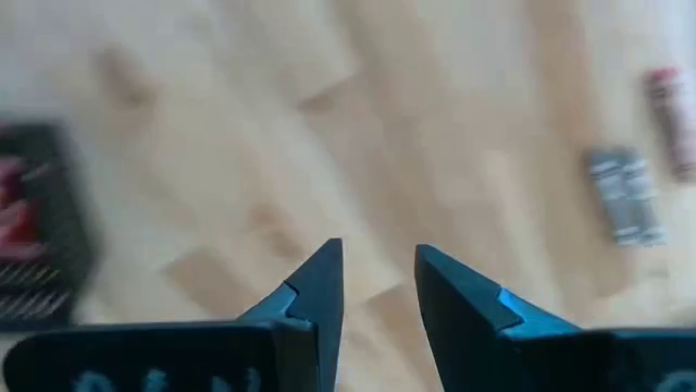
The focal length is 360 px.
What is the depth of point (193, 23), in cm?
17.3
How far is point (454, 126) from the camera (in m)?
0.212
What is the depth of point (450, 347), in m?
0.078
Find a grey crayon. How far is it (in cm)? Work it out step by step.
Pixel: (623, 196)
Opposite edges: (601, 203), (652, 188)
Size in pixels = √((652 - 601)² + (203 - 188)²) = 53 px
Real size ≈ 3.8 cm
Depth = focal length × real size / size in pixels = 360 × 3.8 / 53 = 25.8 cm
